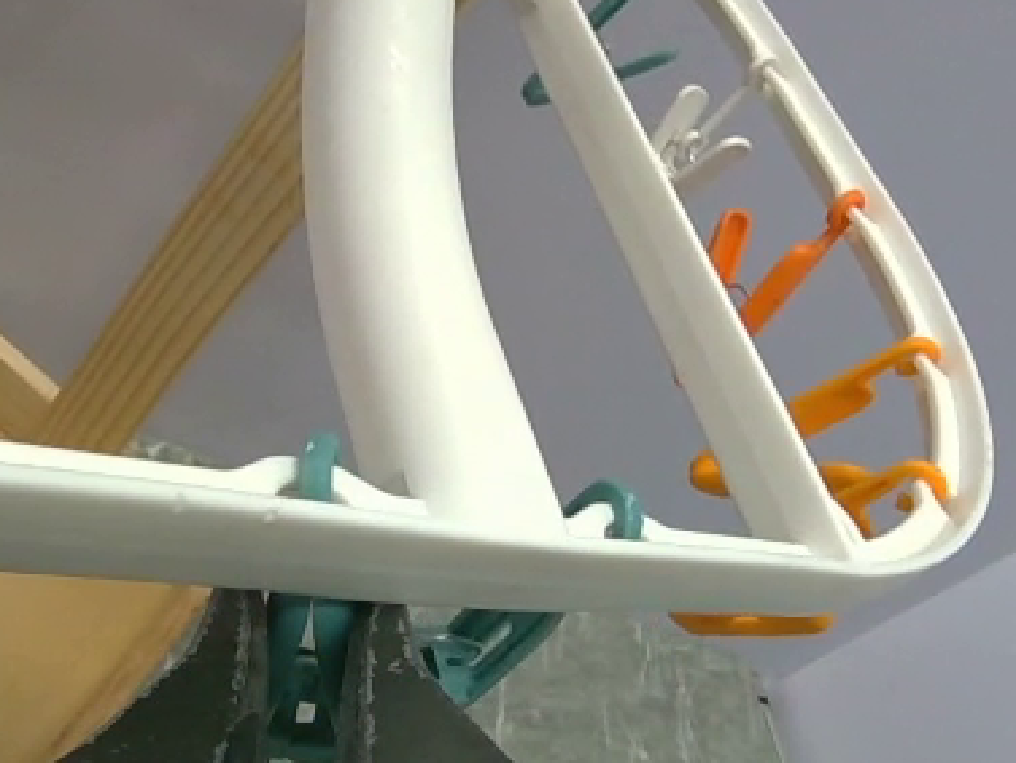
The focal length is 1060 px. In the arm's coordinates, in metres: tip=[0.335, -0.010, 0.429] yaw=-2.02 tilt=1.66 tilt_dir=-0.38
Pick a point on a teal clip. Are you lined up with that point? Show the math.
Teal clip: pixel (486, 643)
Spot straight below the gripper: (329, 598)
Error right in the image ~ 0.025 m
Error up in the image ~ 0.001 m
Image right, in the arm's axes = (cos(yaw), sin(yaw)) = (cos(-2.02), sin(-2.02)) = (-0.434, -0.901)
Image up, in the arm's axes = (-sin(yaw), cos(yaw)) = (0.901, -0.434)
Move = error right * image right + error up * image up = 0.025 * (-0.434, -0.901) + 0.001 * (0.901, -0.434) = (-0.010, -0.023) m
Target = tip + move = (0.335, -0.010) + (-0.010, -0.023) = (0.325, -0.033) m
Length of the move = sqrt((-0.010)**2 + (-0.023)**2) = 0.025 m
Lined up (within 0.02 m)? 0.025 >= 0.02, so no
